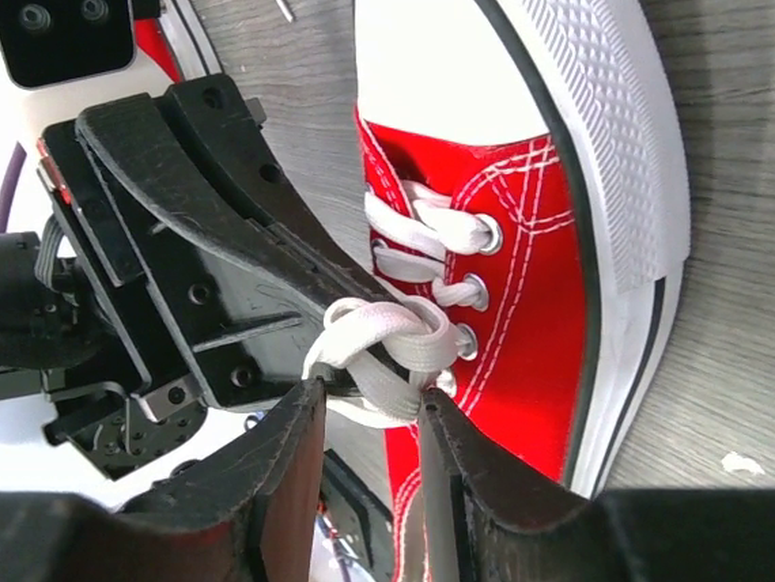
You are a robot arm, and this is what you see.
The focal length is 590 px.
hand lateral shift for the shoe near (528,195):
Right by 34 millimeters.
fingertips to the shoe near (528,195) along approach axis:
18 millimeters.
